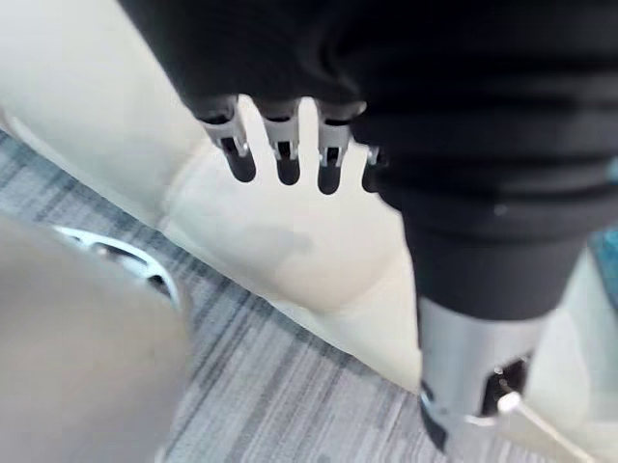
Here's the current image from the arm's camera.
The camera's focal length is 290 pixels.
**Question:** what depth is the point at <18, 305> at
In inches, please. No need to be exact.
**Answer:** 5 in.

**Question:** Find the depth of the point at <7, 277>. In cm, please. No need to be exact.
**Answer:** 14 cm.

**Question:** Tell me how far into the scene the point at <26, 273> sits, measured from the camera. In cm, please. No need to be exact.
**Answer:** 14 cm.

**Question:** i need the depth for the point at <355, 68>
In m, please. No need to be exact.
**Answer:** 0.05 m.

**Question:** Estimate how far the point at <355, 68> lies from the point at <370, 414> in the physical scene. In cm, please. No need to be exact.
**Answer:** 76 cm.

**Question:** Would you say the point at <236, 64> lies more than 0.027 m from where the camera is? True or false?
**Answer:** True.

